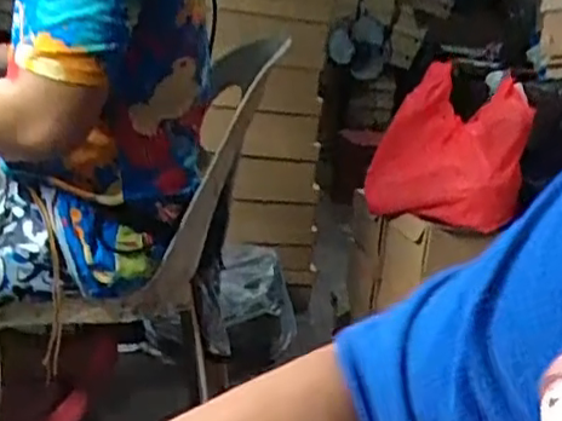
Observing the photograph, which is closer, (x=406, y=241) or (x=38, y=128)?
(x=38, y=128)

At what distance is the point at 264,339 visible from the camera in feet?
5.700

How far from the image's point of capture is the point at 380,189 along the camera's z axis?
111.4 cm

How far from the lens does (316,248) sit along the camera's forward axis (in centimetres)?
209.0

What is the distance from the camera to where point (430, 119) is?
113.1 centimetres

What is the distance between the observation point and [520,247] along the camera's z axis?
255mm

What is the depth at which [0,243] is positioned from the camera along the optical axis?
0.917 metres

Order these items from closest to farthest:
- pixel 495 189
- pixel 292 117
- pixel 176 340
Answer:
pixel 495 189 < pixel 176 340 < pixel 292 117

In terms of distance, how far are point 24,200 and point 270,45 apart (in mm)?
596

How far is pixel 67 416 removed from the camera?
119.7 cm

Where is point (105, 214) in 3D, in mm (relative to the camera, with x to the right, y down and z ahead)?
(-223, 5, 935)

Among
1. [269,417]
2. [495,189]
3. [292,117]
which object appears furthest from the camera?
[292,117]

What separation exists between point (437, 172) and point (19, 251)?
0.625 m

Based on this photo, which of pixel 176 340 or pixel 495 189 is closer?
pixel 495 189

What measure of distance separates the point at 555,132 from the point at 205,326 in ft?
2.059

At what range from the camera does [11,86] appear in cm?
85.3

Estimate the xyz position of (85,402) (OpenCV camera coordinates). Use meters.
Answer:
(-0.322, 0.316, 1.212)

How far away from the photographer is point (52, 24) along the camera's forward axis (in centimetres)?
80.5

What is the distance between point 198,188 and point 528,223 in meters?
0.821

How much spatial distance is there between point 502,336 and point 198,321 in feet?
2.915

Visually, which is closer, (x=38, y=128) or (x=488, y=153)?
(x=38, y=128)

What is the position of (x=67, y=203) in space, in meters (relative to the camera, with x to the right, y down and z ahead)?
(-0.271, -0.008, 0.931)

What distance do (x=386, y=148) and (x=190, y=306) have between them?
1.266 feet
